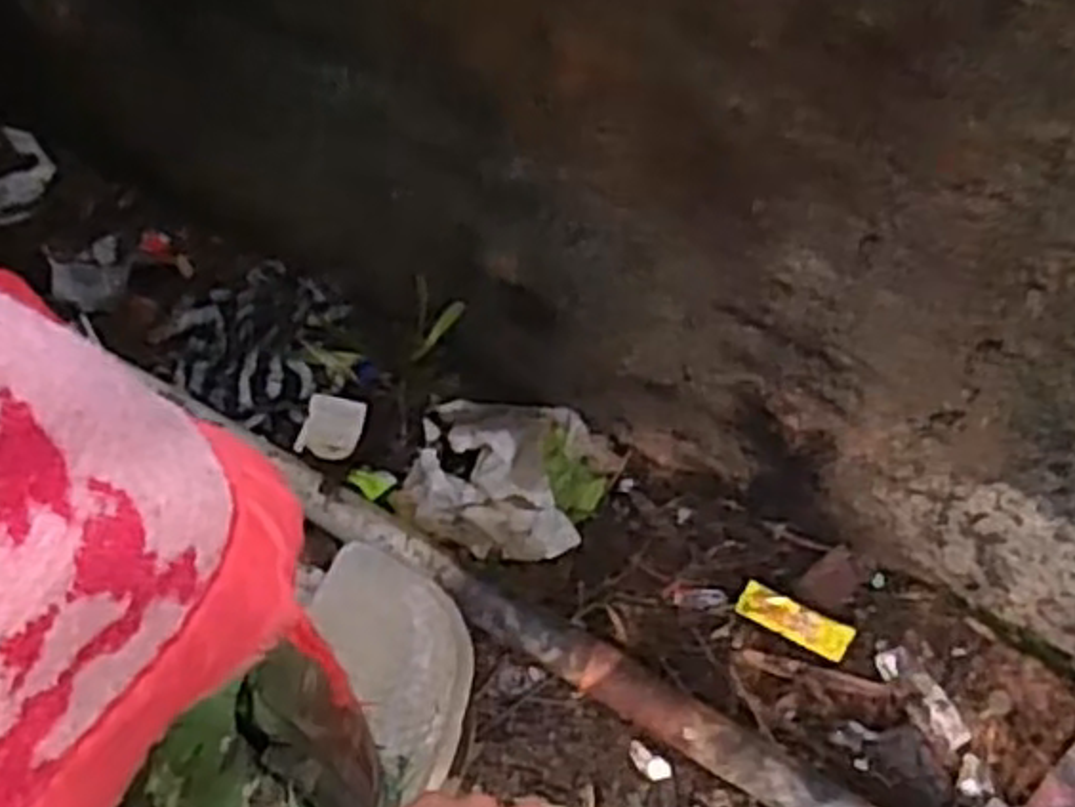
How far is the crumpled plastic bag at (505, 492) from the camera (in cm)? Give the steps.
Endpoints: (401, 481), (612, 481)
True size ≈ 25.3 cm
Size in the image = 612 - 401 = 211 px
Focal length ≈ 1230 px
Depth = focal length · true size / size in the image = 1230 · 25.3 / 211 = 147.5 cm
